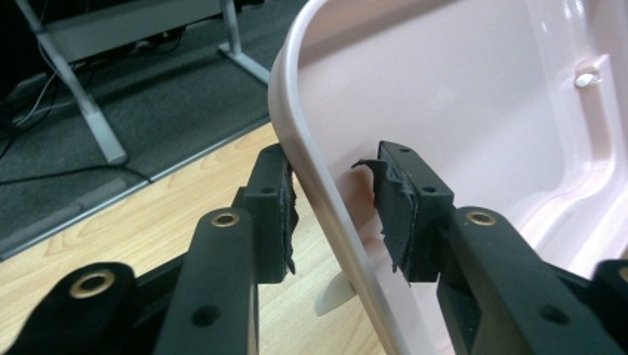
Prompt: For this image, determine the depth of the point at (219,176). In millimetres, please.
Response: It's about 361 mm away.

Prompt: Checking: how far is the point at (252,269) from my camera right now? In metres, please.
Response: Approximately 0.062 m.

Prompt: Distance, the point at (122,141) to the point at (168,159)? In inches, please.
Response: I get 9.4 in.

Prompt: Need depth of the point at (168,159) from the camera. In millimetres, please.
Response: Somewhere near 1260 mm.

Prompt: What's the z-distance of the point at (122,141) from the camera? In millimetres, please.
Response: It's roughly 1319 mm from the lens.

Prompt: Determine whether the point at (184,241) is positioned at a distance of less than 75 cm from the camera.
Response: yes

